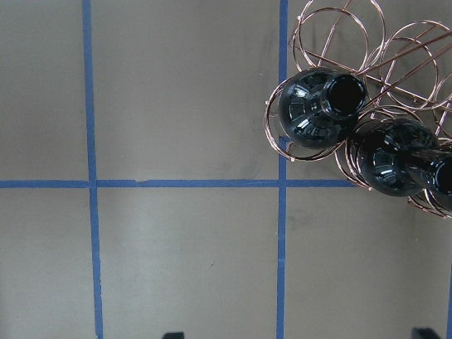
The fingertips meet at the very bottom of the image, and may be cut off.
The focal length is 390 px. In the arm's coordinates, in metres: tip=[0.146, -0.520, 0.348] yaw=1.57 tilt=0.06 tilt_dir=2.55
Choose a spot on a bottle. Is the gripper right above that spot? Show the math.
Bottle: pixel (321, 100)
Spot straight below the gripper: (267, 226)
Offset right in the picture ~ 0.029 m
Offset up in the picture ~ 0.115 m
Picture right, in the arm's axes = (cos(yaw), sin(yaw)) = (cos(1.57), sin(1.57)) = (0.001, 1.000)
Picture up, in the arm's axes = (-sin(yaw), cos(yaw)) = (-1.000, 0.001)
Move = offset right * picture right + offset up * picture up = 0.029 * (0.001, 1.000) + 0.115 * (-1.000, 0.001) = (-0.115, 0.029) m
Target = tip + move = (0.146, -0.520) + (-0.115, 0.029) = (0.031, -0.491) m
Length of the move = sqrt((-0.115)**2 + 0.029**2) = 0.119 m
Lined up (within 0.02 m)? 0.119 >= 0.02, so no
